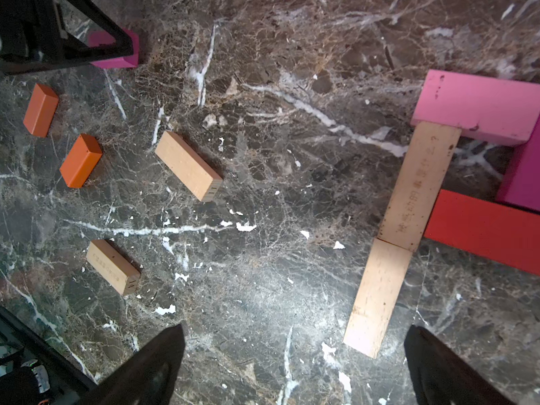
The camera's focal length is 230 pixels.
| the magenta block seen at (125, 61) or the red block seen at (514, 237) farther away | magenta block |
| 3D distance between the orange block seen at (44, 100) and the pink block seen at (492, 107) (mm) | 483 |
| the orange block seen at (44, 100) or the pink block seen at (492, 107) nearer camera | pink block |
